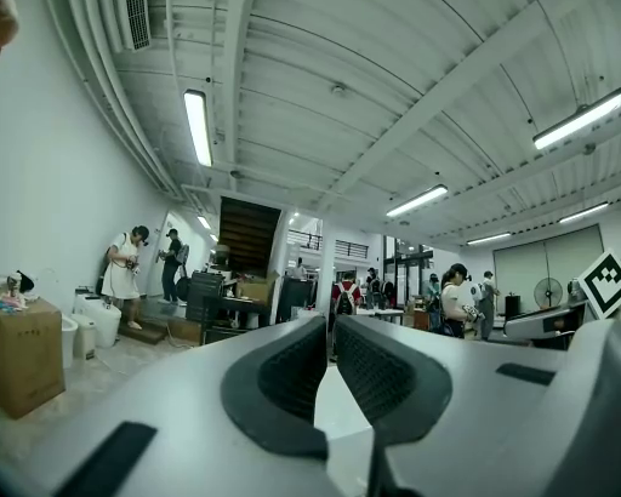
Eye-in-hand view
For this image, is the camera closer to the point at (x=408, y=150) or not, when compared with the point at (x=397, y=312)? (Y/N) Y
How do the point at (x=277, y=316) and the point at (x=357, y=91) compare, which is closer to the camera? Tell me briefly. The point at (x=357, y=91), it seems.
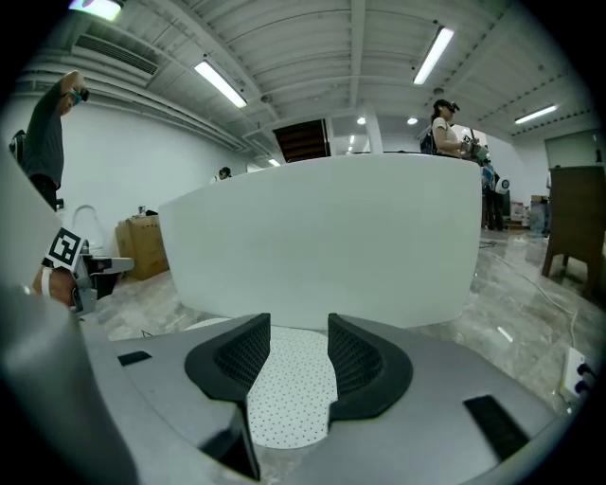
For this image, is the camera closer to the point at (x=394, y=275) or not, when compared with the point at (x=214, y=165)? (Y/N) Y
How do the point at (x=347, y=269) and the point at (x=231, y=117) compare, which is closer to the camera? Tell me briefly. The point at (x=347, y=269), it seems.
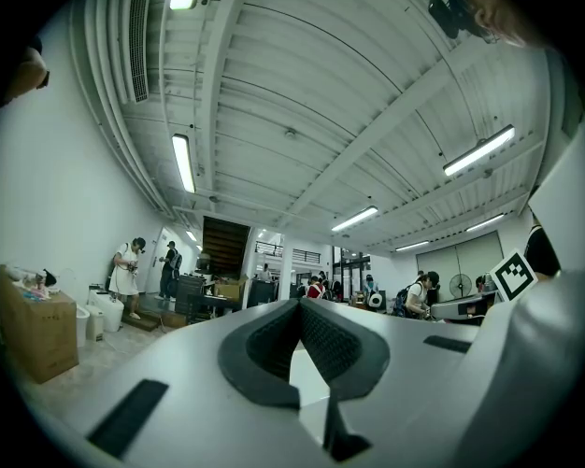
For this image, is the camera closer to the point at (x=197, y=127) or not, when compared with the point at (x=324, y=197)? (Y/N) Y
How do the point at (x=206, y=243) and the point at (x=281, y=111) compare, which is closer to the camera? Tell me briefly. The point at (x=281, y=111), it seems.
